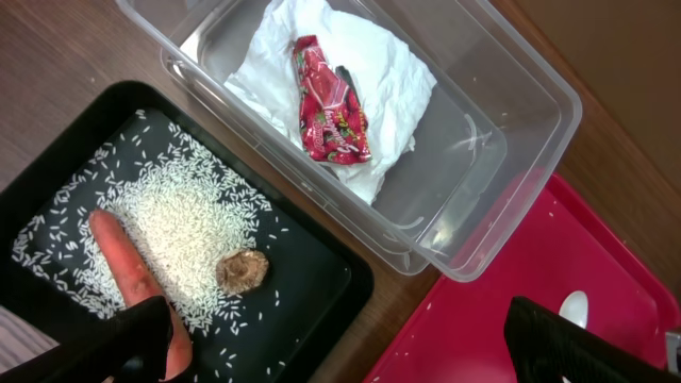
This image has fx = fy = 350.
<question>Is the red tray located at (564, 255) still farther away than 52 cm along the line the tool tip is pointing? Answer in JSON.</question>
<answer>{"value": false}</answer>
<question>Relative to the gripper, how far over to the left or right is the red tray located at (564, 255)? [centimeters] Answer in JSON. Count right as positive.</question>
<answer>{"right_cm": 25.8}</answer>
